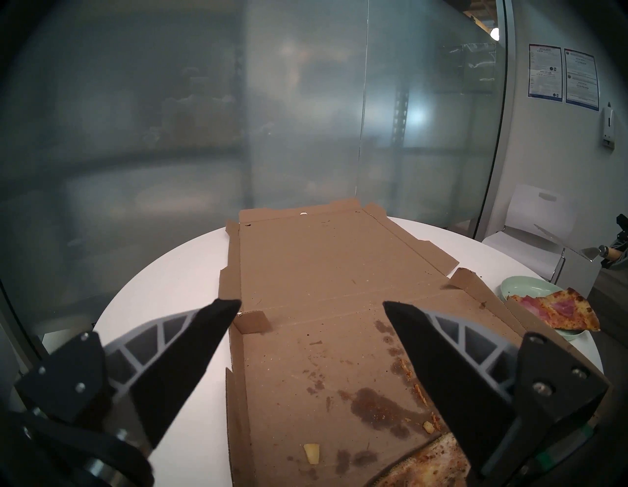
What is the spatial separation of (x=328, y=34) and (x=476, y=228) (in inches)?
69.35

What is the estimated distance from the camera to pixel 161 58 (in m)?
0.542

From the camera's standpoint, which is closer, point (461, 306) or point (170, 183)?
point (461, 306)

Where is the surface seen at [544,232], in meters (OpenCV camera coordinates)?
(1.539, -0.064, 1.334)

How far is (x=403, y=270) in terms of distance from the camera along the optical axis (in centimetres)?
49.7

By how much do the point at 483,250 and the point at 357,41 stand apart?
0.823 m

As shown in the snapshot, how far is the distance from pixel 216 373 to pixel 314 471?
161 mm

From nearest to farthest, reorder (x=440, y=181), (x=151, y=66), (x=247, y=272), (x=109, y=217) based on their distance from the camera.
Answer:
1. (x=247, y=272)
2. (x=151, y=66)
3. (x=109, y=217)
4. (x=440, y=181)

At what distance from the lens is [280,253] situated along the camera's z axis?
550 millimetres

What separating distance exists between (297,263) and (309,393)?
28.9 cm

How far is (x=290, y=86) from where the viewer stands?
29.37 inches

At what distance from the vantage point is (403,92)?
37.21 inches

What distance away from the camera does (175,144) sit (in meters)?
0.659

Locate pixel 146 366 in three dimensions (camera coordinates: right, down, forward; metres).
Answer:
(-0.049, 0.036, 0.062)

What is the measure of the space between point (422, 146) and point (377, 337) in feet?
3.578

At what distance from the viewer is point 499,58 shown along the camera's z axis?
1.206m

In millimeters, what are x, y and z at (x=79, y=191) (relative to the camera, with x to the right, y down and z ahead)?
(-659, -144, 560)

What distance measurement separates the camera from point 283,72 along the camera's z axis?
718mm

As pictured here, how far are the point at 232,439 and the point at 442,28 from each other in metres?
1.531

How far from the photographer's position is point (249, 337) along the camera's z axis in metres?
0.328

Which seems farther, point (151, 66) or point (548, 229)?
point (548, 229)

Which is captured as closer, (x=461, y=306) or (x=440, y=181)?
(x=461, y=306)

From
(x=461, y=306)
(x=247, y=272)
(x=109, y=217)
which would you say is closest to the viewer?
(x=461, y=306)
